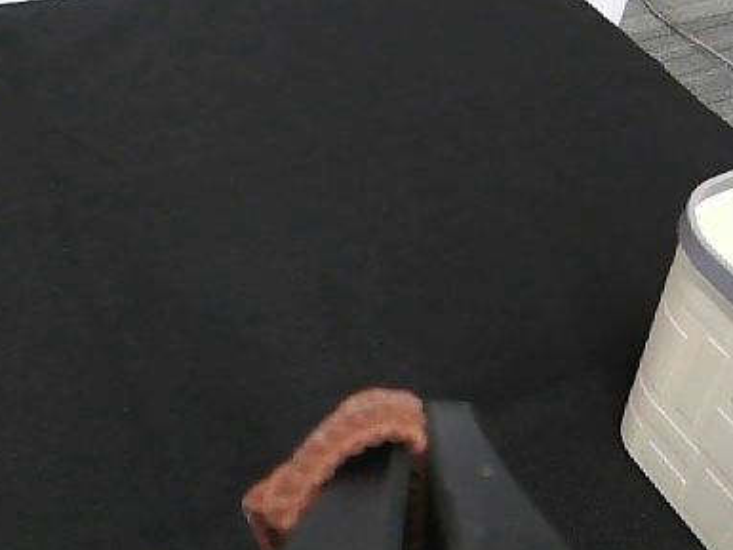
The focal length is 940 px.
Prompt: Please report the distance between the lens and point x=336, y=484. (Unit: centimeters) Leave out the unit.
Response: 9.6

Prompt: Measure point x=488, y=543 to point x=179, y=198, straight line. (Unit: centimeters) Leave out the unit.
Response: 72.7

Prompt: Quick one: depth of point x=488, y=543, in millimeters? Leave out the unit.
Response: 84

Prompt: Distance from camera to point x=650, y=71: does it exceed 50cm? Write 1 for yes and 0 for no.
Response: 1

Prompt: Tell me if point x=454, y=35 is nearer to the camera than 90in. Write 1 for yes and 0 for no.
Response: 1

